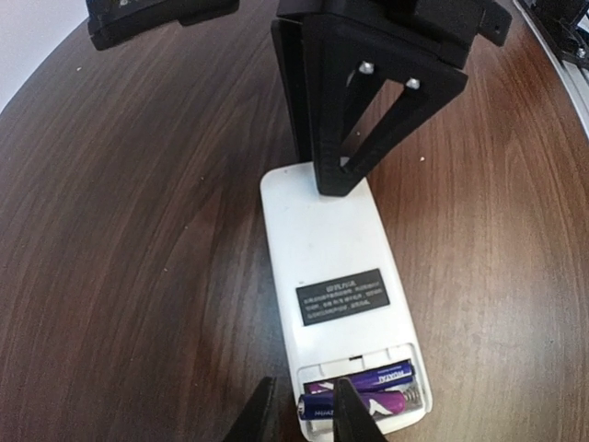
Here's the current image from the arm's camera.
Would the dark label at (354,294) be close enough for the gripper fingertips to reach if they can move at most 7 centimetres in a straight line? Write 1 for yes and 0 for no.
1

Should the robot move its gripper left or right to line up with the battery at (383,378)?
right

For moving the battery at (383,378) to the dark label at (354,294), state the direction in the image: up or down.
up

